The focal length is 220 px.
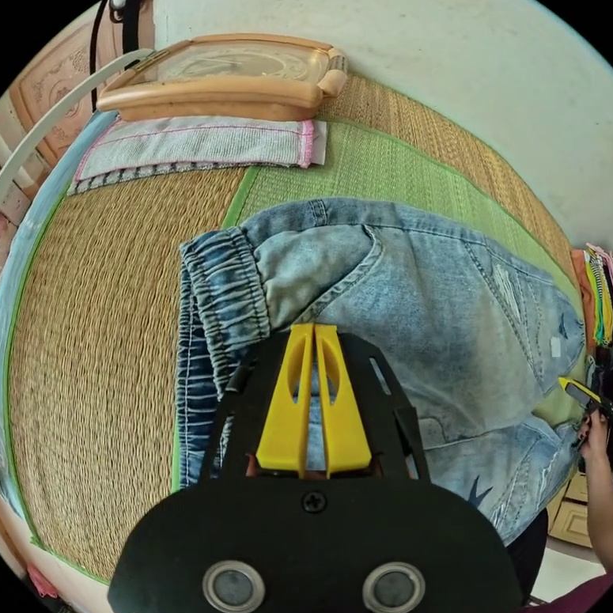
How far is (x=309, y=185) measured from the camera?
334mm

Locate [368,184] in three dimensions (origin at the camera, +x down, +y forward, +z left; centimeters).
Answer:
(-22.2, 36.4, -10.8)

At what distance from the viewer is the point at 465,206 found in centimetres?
42.0

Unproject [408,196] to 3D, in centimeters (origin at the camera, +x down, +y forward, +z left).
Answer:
(-21.7, 37.9, -19.2)

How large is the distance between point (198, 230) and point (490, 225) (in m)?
0.64

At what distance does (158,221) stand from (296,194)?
0.21 metres

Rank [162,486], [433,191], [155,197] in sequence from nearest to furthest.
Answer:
[162,486]
[155,197]
[433,191]

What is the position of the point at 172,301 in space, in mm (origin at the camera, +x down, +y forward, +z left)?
(-10, 251, 167)

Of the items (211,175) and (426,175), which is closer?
(211,175)

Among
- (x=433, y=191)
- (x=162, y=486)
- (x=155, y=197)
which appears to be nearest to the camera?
(x=162, y=486)

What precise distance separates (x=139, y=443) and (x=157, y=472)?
0.143ft

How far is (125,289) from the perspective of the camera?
241 millimetres

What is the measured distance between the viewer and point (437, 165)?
436 mm

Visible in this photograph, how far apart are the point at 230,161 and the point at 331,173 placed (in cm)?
16.6

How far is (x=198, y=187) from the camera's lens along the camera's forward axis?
0.971 ft

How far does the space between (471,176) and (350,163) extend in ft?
1.34

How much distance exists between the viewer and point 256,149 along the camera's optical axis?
0.30 metres

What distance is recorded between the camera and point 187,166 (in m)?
0.29

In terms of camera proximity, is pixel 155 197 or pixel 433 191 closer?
pixel 155 197

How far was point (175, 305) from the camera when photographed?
0.25 m

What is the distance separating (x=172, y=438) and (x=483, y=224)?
0.73 meters

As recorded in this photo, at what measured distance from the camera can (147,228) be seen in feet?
0.87

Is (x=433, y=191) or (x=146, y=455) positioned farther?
(x=433, y=191)
